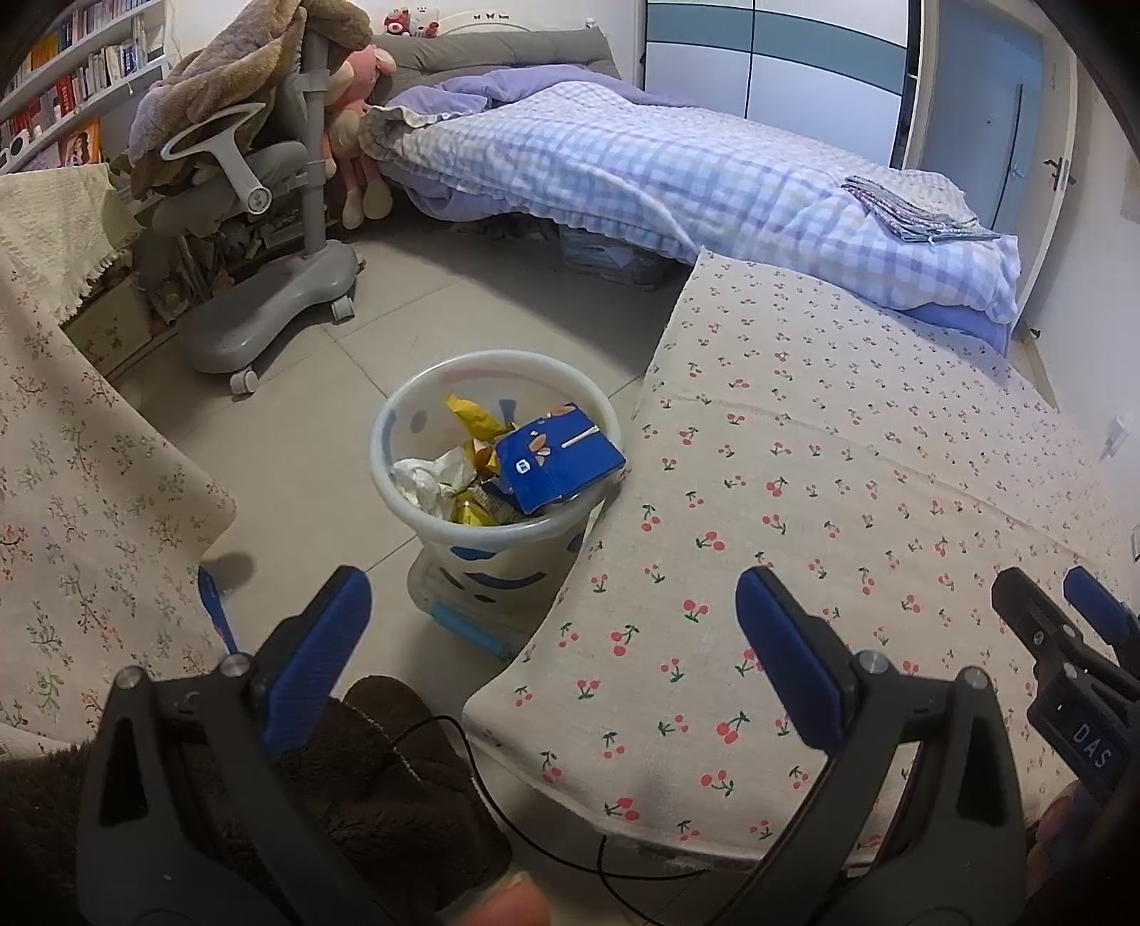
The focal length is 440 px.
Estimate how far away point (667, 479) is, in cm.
28.3
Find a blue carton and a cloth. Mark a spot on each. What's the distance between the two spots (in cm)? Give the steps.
Blue carton: pixel (556, 454), depth ≈ 29.5 cm
Cloth: pixel (813, 435), depth ≈ 29.4 cm
Offset across the image ≈ 19.8 cm
Depth offset = 29.5 - 29.4 = 0.1 cm
Distance = √(offset across the image² + depth offset²) = √(19.8² + 0.1²) = 19.8 cm
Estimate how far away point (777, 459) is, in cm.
28.1
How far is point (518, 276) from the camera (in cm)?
111.1
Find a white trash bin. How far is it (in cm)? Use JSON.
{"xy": [489, 583], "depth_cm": 34.5}
